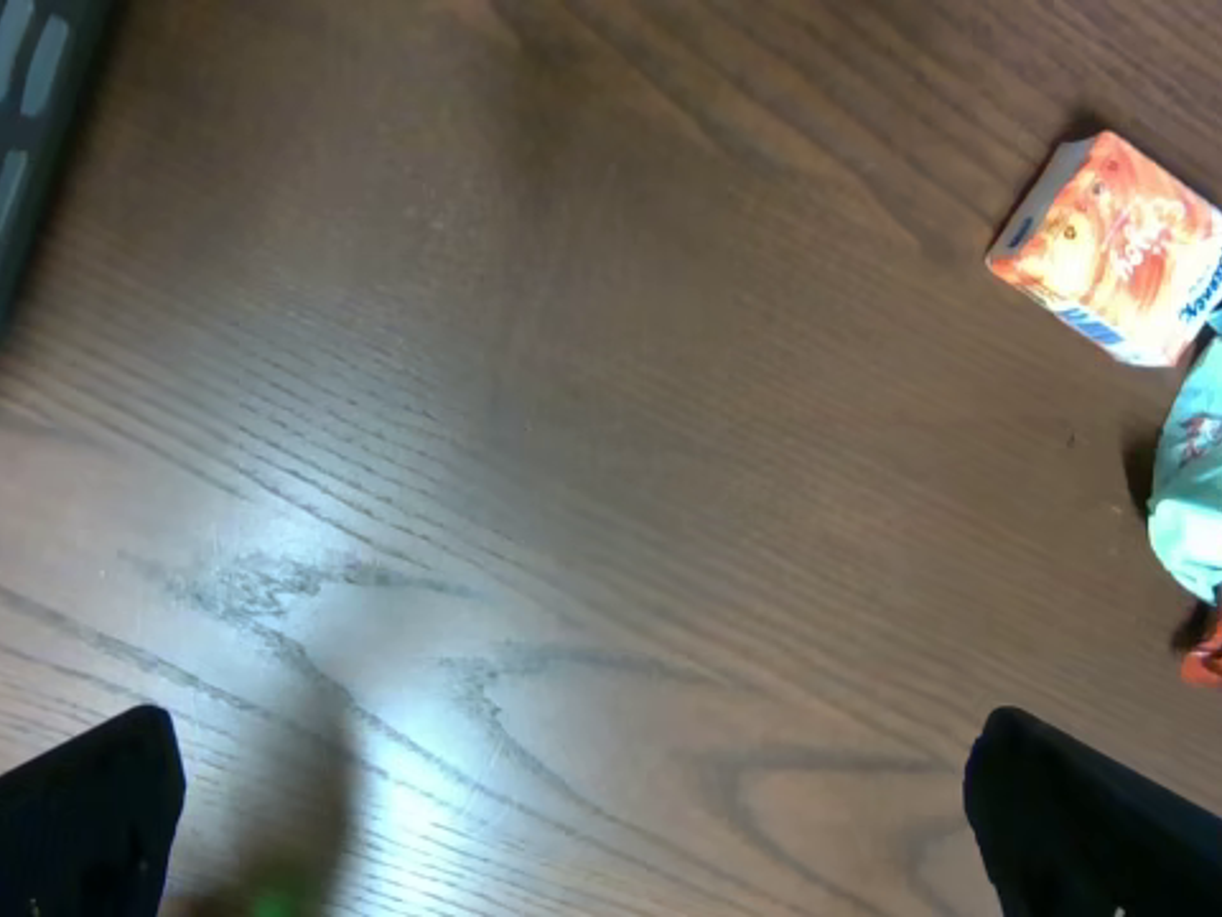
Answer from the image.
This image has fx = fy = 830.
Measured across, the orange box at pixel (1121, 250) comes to 7.5 cm.
